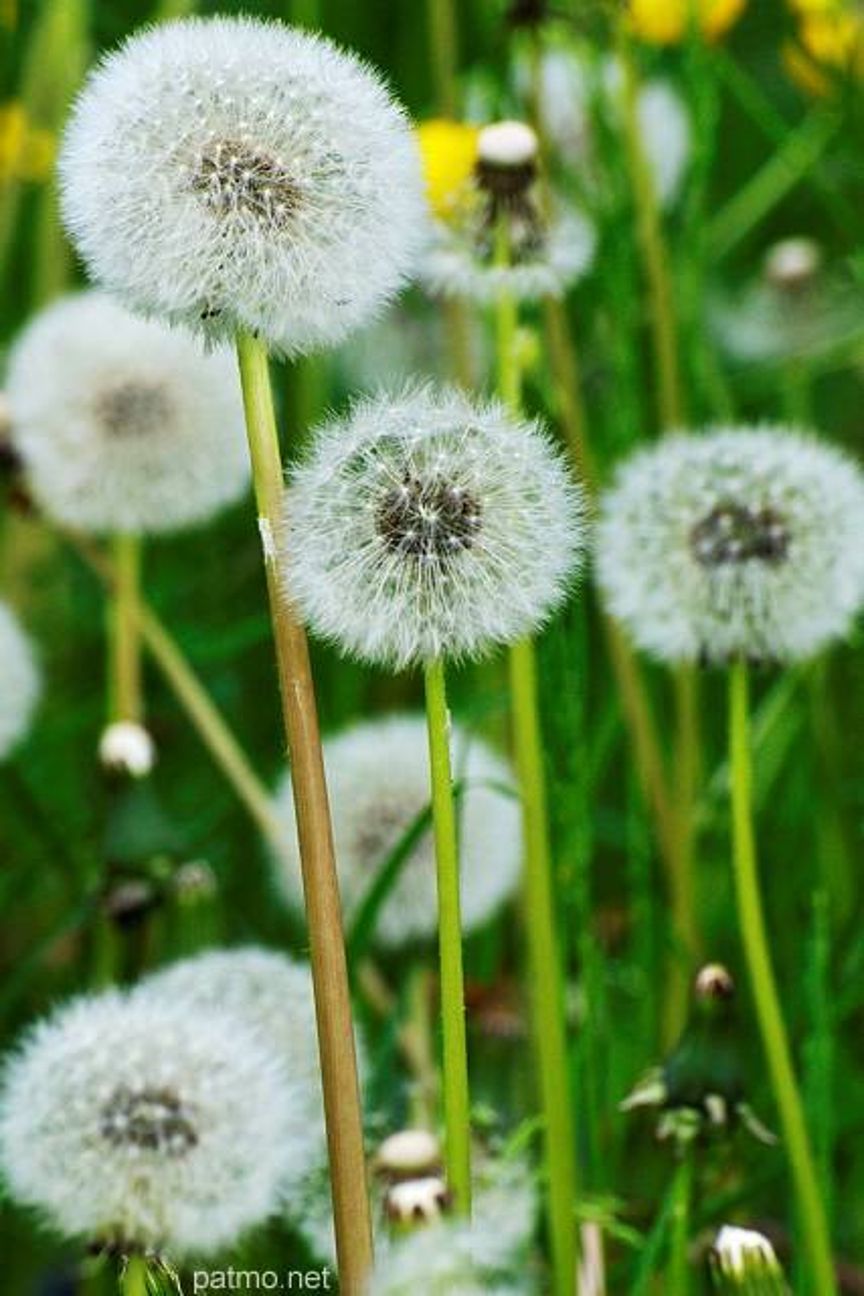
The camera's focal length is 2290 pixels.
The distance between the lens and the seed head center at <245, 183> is 31.3 cm.
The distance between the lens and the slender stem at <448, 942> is 30.4 cm.
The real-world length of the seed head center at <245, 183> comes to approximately 1.5 cm.
